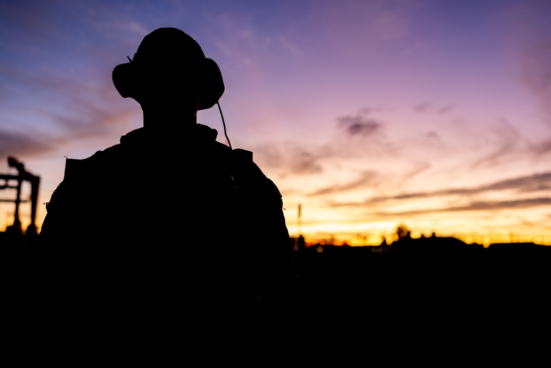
depth of the hat brim @ (205, 82)
(Unit: feet) -> 4.5 ft
Which one is more distant from the lens: the surface at (142, 198) or the thin cable @ (224, 125)? -> The thin cable @ (224, 125)
Find the distance between the surface at (268, 216) and the camera. (Unit: feet) -> 4.0 ft
Find the distance between the surface at (275, 300) and the camera. (Unit: feet) -> 4.0 ft
I'd like to know the distance between the thin cable @ (224, 125) and the hat brim @ (205, 82). (Unit: feet) -> 0.5 ft
what is distance of the surface at (102, 273) to the camera
(Unit: feet) -> 3.6 ft
Using depth, how far is the surface at (102, 273) from the surface at (275, 300)? (Unit: feet) -> 1.4 ft
